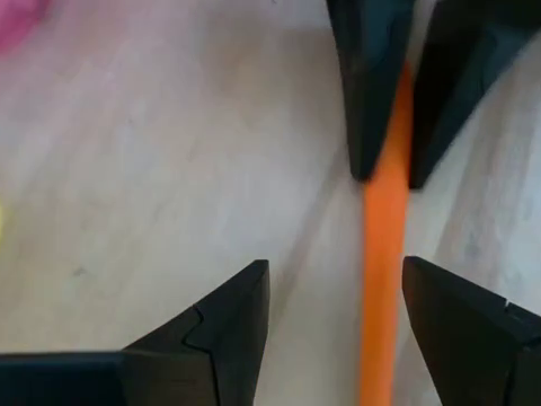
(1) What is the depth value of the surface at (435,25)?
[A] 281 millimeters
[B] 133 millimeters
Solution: [B]
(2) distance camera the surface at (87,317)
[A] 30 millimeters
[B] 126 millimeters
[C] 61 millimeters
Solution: [B]
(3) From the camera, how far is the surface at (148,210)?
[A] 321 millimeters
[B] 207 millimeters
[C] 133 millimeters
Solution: [C]
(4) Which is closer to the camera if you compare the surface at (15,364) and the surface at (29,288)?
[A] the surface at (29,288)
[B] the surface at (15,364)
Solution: [B]
